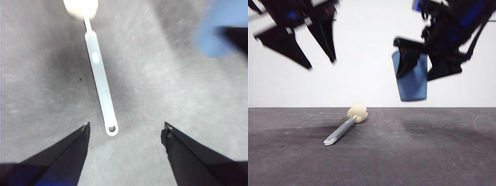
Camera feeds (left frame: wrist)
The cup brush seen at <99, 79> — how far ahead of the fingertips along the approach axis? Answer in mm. Roughly 166 millimeters.
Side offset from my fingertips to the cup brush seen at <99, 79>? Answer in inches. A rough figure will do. Left: 2 inches.
